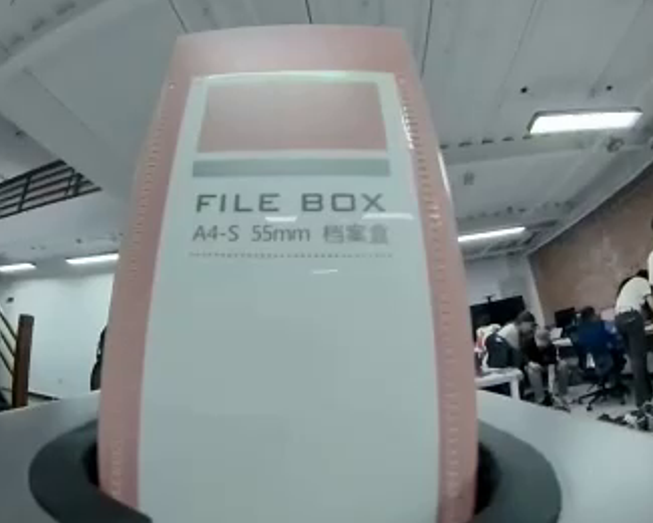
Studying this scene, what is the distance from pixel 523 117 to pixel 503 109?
12.78 inches

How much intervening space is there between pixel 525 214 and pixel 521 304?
1.645m

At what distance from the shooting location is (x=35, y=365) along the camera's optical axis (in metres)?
3.951

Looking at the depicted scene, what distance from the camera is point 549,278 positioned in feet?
16.484

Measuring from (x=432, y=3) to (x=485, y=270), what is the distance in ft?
15.397

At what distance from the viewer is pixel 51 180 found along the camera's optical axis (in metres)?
3.516

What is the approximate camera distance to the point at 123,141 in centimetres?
215.5

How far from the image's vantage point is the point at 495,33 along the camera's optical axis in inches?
62.80

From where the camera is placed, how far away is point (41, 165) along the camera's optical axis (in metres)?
3.649

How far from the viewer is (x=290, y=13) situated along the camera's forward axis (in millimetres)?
1391

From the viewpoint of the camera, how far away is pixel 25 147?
3255 millimetres

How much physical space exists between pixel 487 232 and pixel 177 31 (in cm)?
452.7

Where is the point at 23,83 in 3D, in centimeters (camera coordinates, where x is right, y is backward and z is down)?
(-204.2, -124.9, -115.7)

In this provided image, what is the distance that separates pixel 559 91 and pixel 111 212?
527.5cm

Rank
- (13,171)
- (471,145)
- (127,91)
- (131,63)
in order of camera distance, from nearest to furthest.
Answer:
(131,63), (127,91), (471,145), (13,171)

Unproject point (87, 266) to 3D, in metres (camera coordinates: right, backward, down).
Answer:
(-4.136, -4.391, 0.191)

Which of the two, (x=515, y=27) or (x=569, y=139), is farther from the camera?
(x=569, y=139)

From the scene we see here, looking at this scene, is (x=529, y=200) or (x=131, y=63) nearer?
(x=131, y=63)

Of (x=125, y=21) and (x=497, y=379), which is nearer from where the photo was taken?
(x=125, y=21)

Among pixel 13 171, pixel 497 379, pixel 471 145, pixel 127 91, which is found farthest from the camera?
pixel 13 171

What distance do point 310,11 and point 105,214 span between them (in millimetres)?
3767

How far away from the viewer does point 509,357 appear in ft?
9.293

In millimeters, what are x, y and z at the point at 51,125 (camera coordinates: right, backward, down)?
(-2056, -1600, -974)
